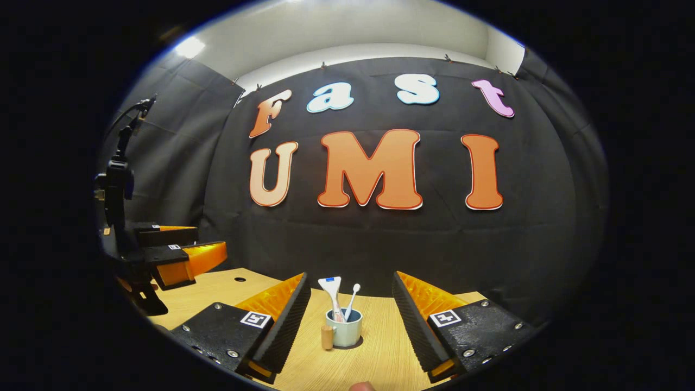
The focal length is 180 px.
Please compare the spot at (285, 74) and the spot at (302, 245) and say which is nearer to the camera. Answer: the spot at (302, 245)
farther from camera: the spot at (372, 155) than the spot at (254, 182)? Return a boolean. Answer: false
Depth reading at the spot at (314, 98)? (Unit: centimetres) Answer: 71.3cm
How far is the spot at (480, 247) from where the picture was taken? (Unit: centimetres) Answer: 44.2cm
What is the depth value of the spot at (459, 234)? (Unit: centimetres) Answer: 47.0cm
